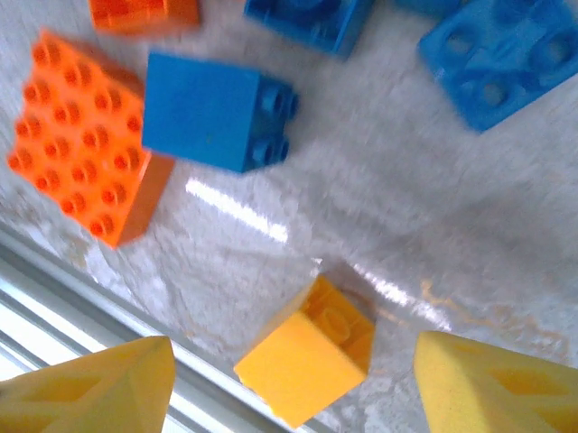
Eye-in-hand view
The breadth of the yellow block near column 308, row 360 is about 1.2 inches.
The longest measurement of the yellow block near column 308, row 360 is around 2.0 inches.
